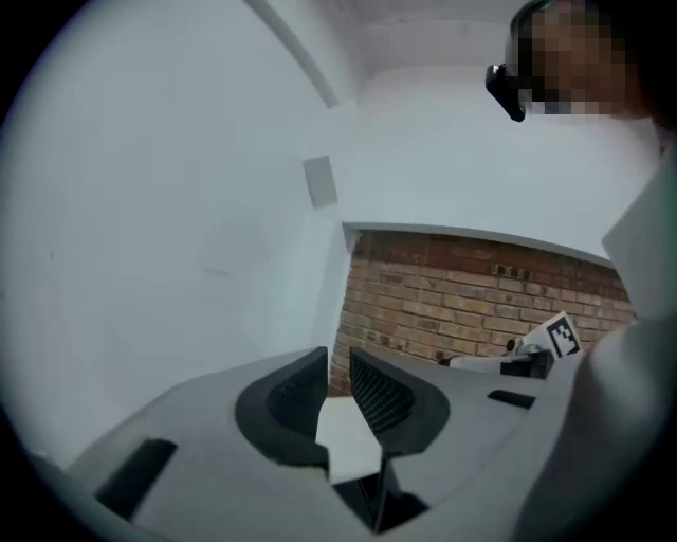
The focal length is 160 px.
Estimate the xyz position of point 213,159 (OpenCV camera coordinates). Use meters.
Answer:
(-0.376, -0.327, 0.345)

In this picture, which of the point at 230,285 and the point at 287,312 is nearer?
the point at 230,285

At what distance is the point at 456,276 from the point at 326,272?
58.5 cm

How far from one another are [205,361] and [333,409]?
16.88 inches

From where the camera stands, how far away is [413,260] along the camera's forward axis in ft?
2.362

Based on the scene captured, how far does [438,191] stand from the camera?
574 mm

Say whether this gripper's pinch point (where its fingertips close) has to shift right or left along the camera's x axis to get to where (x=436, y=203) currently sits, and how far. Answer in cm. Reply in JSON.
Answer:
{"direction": "right", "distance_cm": 39.2}

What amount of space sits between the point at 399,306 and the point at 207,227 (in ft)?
2.622

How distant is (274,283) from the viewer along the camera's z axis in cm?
62.6

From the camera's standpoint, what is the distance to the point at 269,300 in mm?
608

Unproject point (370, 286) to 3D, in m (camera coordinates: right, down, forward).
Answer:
(0.159, 0.089, 0.791)

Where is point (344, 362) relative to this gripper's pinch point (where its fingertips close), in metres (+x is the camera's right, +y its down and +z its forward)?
(0.018, 0.440, 0.655)

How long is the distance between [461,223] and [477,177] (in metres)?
0.255

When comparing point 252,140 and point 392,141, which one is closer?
point 252,140

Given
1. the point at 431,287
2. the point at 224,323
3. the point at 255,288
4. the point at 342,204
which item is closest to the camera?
the point at 224,323

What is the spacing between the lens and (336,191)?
69.9 cm

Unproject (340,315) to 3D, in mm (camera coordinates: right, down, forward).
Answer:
(4, 254, 834)

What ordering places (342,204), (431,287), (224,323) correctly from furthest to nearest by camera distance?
(342,204) > (431,287) > (224,323)

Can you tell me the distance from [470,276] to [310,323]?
28.99 inches

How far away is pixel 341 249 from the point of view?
792 mm

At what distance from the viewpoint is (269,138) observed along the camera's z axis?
1.597 ft

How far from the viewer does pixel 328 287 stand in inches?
28.93

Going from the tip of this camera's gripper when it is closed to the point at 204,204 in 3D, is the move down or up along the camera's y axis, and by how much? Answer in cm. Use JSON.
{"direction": "up", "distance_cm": 23.9}

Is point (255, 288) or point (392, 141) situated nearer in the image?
point (255, 288)

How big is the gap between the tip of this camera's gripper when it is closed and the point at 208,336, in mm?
538

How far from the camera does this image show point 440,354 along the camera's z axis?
575 mm

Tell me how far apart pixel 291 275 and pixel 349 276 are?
31.2cm
